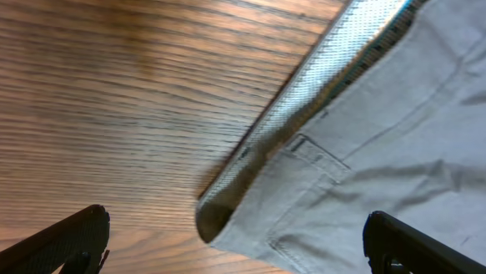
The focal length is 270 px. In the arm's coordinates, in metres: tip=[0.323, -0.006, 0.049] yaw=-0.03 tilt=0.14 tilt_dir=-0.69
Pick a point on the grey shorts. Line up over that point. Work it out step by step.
Grey shorts: pixel (396, 153)
Where the gripper would land: (225, 130)
Error right in the picture: about 0.093 m
Error up in the picture: about -0.011 m
Picture right, in the arm's axes = (cos(yaw), sin(yaw)) = (cos(-0.03), sin(-0.03)) = (1.000, -0.030)
Picture up, in the arm's axes = (-sin(yaw), cos(yaw)) = (0.030, 1.000)
Move = error right * picture right + error up * picture up = 0.093 * (1.000, -0.030) + (-0.011) * (0.030, 1.000) = (0.093, -0.014) m
Goal = tip + move = (0.323, -0.006) + (0.093, -0.014) = (0.416, -0.020) m
Length of the move = sqrt(0.093^2 + (-0.014)^2) = 0.094 m
Lined up already (within 0.02 m)? 0.094 >= 0.02, so no
